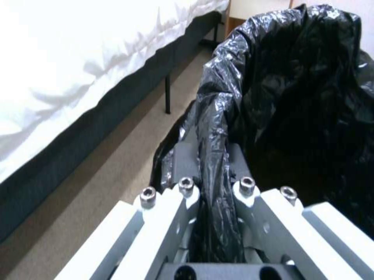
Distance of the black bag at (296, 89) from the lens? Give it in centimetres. roughly 17.9 centimetres
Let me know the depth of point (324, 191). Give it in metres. roughly 0.207 metres
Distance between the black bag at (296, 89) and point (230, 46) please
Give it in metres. roughly 0.084 metres
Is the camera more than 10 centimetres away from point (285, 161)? yes
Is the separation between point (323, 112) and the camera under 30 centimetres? yes
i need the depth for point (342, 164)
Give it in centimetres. roughly 19.1 centimetres
